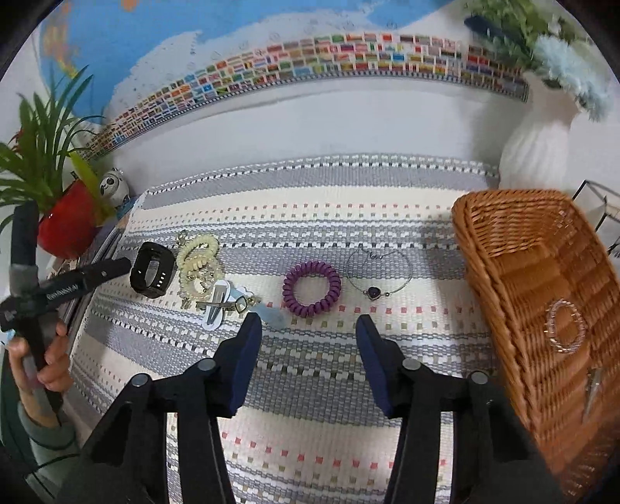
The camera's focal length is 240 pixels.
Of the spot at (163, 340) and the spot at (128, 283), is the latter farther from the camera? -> Yes.
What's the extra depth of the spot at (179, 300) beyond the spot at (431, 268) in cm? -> 3.4 cm.
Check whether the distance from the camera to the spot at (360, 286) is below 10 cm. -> No.
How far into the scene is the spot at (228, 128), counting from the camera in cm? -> 30.2 cm.
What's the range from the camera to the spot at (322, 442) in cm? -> 13.2 cm.
